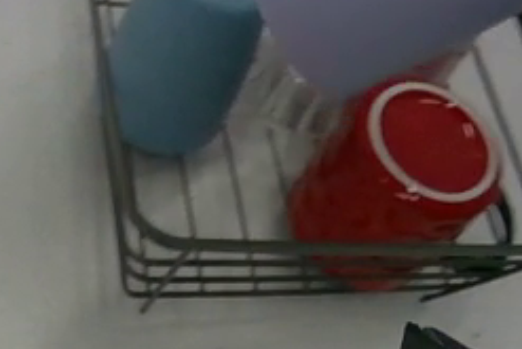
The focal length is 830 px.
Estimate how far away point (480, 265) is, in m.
0.444
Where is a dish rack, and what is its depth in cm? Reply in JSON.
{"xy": [201, 216], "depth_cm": 47.5}
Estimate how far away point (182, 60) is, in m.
0.394
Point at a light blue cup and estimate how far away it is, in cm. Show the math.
Location: (182, 47)
Opposite edges: (125, 15), (247, 70)
Size in the image = sqrt((247 - 125)**2 + (70 - 15)**2) = 134 px
Real size ~ 6.6 cm
Distance = focal length * real size / size in the image = 830 * 6.6 / 134 = 40.9 cm
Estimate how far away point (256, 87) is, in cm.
52.5
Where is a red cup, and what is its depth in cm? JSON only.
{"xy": [408, 166], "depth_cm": 39.5}
